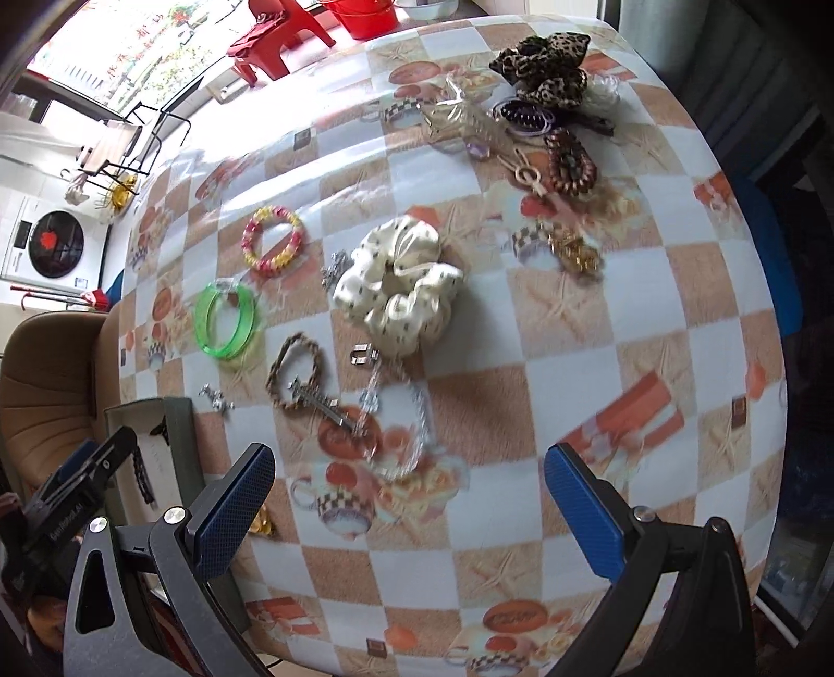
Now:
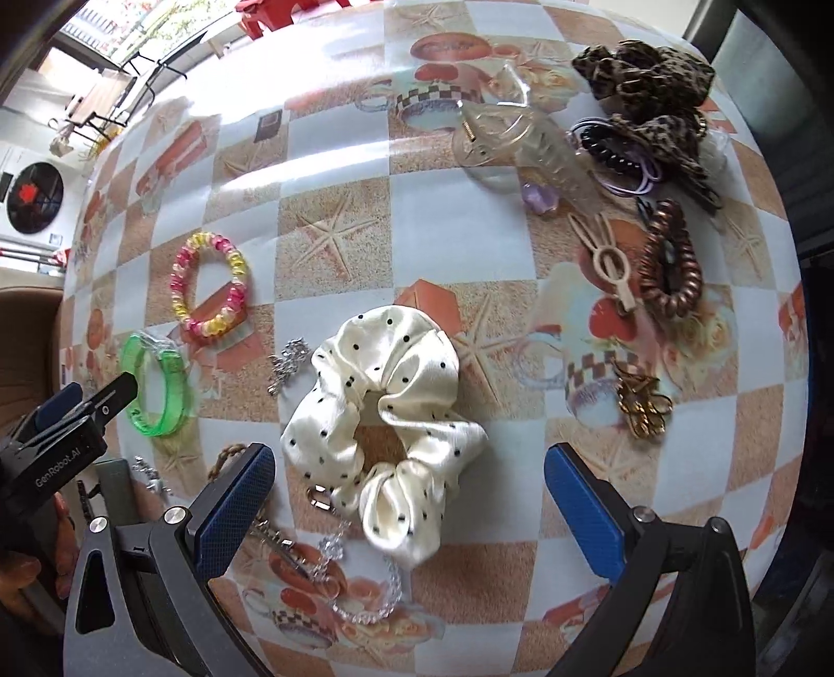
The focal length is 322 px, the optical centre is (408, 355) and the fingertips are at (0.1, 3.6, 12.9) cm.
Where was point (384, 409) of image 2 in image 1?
[396, 268]
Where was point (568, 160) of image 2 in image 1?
[487, 124]
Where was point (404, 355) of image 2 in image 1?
[405, 236]
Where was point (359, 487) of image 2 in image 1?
[385, 309]
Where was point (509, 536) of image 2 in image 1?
[501, 360]
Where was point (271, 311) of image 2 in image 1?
[321, 242]
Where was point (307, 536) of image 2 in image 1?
[350, 397]
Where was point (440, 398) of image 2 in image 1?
[429, 254]
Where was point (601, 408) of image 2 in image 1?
[543, 258]
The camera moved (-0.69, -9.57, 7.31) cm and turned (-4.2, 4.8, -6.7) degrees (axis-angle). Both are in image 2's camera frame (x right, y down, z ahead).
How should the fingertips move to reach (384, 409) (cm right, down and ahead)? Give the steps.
In image 1: (396, 268)
Lens distortion: small
Without the rotation = (396, 268) rotated by (4.2, -4.8, 6.7) degrees = (380, 239)
Parallax in y = 239 - 409 = -170 px
Pixels from centre = 239 - 355 = -116 px
Depth = (focal length × move down - pixels from centre × move ahead) / parallax = (322 × (-9.57) - (-116) × 7.31) / (-170) = (-3081.54 - (-847.96)) / (-170) = -2233.58 / (-170) = 13.1 cm
Right of the camera = (x - centre x) × depth / focal length = (384 - 408) × 13.1 / 322 = -1.0 cm
Down from the camera = (y - centre y) × depth / focal length = (409 - 355) × 13.1 / 322 = 2.2 cm
From the fingertips = (right, down, depth) - fingertips = (-1.0, 2.2, 13.1) - (0.1, 3.6, 12.9) = (-1.1, -1.4, 0.2) cm
Between the fingers? maybe
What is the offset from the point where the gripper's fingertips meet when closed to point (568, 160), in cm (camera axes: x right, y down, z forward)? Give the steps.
In image 1: (487, 124)
Lens distortion: large, but it has little effect on this depth
Without the rotation = (487, 124) rotated by (4.2, -4.8, 6.7) degrees = (491, 102)
Parallax in x = 491 - 568 = -77 px
Pixels from centre = 491 - 408 = 83 px
Depth = (focal length × move right - pixels from centre × move ahead) / parallax = (322 × (-0.69) - 83 × 7.31) / (-77) = (-222.18 - 606.73) / (-77) = -828.91 / (-77) = 10.8 cm
Right of the camera ≈ 6.9 cm
Down from the camera ≈ -8.5 cm
From the fingertips = (right, down, depth) - fingertips = (6.9, -8.5, 10.8) - (0.1, 3.6, 12.9) = (6.8, -12.1, -2.1) cm
Between the fingers? no
